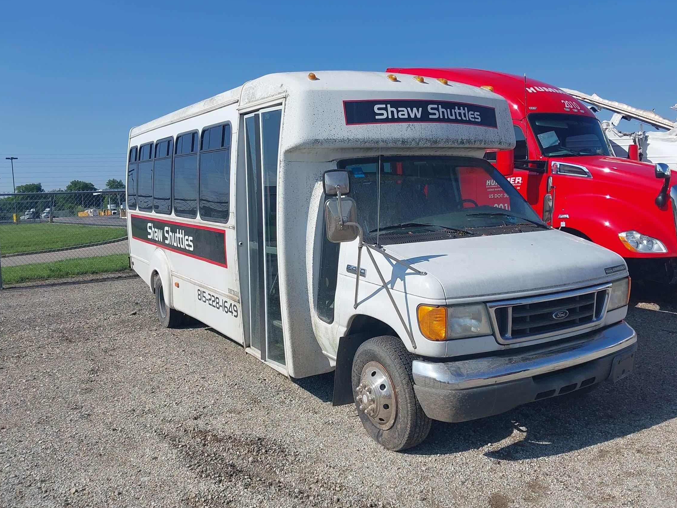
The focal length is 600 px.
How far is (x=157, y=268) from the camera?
27.8 ft

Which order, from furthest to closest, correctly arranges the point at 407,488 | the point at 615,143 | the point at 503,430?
1. the point at 615,143
2. the point at 503,430
3. the point at 407,488

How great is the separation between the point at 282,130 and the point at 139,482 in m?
2.87

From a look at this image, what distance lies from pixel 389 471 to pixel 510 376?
1.08 meters

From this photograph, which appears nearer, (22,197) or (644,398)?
(644,398)

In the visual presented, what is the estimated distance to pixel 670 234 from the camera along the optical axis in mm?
7432

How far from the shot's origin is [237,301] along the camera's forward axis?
6074 millimetres

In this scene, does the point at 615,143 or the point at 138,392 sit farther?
the point at 615,143

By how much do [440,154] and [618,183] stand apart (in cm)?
357

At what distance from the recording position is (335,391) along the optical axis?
4791 millimetres

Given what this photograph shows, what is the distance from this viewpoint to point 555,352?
4228mm

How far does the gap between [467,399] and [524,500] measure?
2.31ft

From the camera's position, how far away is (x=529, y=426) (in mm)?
4861

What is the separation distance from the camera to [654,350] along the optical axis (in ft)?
22.0

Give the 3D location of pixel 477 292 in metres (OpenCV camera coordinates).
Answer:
(0.93, 0.26, 3.97)

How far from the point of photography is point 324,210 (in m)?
4.66

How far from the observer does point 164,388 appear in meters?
6.15

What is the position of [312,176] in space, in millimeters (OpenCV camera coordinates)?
(-219, -653, 5030)

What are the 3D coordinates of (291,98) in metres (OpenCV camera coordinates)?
(-0.38, -1.27, 4.87)

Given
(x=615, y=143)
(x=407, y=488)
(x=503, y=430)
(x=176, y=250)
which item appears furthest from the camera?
(x=615, y=143)

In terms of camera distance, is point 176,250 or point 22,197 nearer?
point 176,250

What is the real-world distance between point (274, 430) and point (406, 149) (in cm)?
262

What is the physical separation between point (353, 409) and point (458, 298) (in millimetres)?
1954
